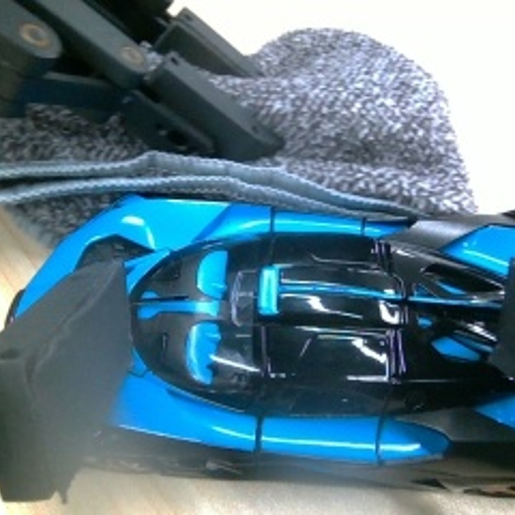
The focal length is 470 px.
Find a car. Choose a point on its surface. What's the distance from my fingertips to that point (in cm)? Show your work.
Where the fingertips would meet: at (308, 284), depth ≈ 11.2 cm
Car: at (314, 318), depth ≈ 9.8 cm
Ahead = object depth - fingertip depth = 9.8 - 11.2 = -1.4 cm
Right of the fingertips ≈ 0.0 cm
Down from the fingertips ≈ 0.6 cm
Total distance = √(ahead² + right² + down²) = √((-1.4)² + 0.0² + 0.6²) = 1.5 cm
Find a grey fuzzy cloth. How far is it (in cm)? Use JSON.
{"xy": [344, 95], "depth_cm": 12.8}
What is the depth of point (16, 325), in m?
0.067
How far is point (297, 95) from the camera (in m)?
0.127
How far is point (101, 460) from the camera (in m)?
0.090
